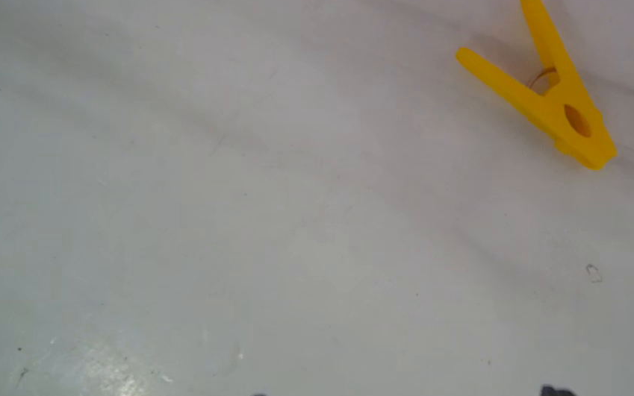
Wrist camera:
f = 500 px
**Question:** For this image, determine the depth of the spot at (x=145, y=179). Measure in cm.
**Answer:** From the viewpoint of this photo, the spot at (x=145, y=179) is 17.4 cm away.

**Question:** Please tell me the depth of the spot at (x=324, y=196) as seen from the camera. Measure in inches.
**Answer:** The spot at (x=324, y=196) appears at a camera distance of 6.6 in.

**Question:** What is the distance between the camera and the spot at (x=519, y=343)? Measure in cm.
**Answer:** The z-distance from the camera to the spot at (x=519, y=343) is 16.3 cm.

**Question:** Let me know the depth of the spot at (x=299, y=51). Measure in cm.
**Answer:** The estimated depth of the spot at (x=299, y=51) from the camera is 16.3 cm.

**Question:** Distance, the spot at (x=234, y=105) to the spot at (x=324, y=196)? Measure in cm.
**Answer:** The distance from the spot at (x=234, y=105) to the spot at (x=324, y=196) is 4.1 cm.

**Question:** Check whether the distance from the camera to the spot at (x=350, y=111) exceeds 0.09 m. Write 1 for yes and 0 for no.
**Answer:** 1

